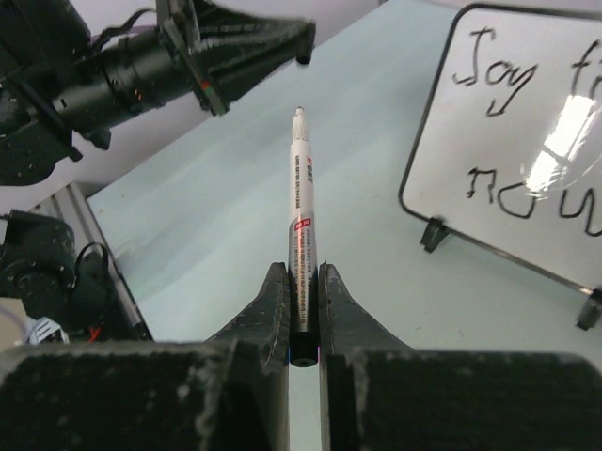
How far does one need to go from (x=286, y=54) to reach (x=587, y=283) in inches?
12.17

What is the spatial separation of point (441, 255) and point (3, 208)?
69.3 cm

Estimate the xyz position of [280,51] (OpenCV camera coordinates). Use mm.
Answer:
(-15, -130, 301)

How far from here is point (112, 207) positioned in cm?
63.7

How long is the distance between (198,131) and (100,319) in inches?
14.03

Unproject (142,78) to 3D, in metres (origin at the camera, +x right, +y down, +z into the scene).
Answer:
(-0.122, -0.114, 0.315)

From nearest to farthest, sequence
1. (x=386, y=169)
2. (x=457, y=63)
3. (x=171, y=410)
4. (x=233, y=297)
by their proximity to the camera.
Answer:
(x=171, y=410) → (x=457, y=63) → (x=233, y=297) → (x=386, y=169)

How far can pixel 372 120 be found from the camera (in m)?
0.585

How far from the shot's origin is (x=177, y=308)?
47.4cm

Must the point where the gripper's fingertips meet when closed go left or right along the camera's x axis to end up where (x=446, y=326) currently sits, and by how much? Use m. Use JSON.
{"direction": "right", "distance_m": 0.133}

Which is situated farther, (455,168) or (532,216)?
(455,168)

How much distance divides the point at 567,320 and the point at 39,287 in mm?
496

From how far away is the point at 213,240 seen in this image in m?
0.527

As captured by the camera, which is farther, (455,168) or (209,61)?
(455,168)

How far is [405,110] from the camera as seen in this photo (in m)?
0.581

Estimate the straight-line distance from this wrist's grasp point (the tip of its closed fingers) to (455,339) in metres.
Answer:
0.267

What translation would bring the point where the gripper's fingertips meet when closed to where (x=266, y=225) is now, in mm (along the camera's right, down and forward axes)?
(-46, -18, 366)

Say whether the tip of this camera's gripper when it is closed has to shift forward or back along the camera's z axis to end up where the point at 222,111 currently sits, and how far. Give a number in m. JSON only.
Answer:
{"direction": "forward", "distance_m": 0.179}

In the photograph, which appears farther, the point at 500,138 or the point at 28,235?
the point at 28,235

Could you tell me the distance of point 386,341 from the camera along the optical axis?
0.258 ft

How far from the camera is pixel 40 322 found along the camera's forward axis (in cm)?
52.2

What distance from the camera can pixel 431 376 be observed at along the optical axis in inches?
1.31

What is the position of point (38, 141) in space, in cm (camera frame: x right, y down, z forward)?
(-20.6, -6.6, 31.9)

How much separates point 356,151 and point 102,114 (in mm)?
327

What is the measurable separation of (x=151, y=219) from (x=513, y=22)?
49.7cm

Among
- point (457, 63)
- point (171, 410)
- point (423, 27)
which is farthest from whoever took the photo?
point (423, 27)

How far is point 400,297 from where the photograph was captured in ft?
1.321
